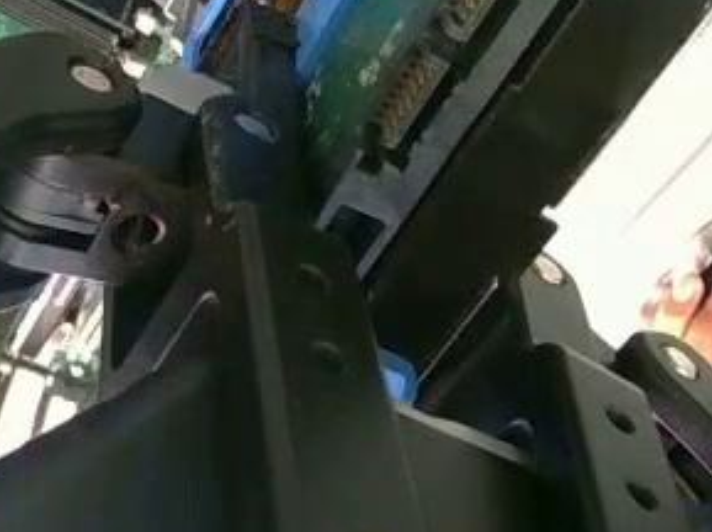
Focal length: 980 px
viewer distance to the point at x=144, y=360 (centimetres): 10.2
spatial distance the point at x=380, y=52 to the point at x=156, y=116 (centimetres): 2.8
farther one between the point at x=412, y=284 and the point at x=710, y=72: point at x=710, y=72
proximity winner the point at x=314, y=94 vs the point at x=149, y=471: point at x=149, y=471
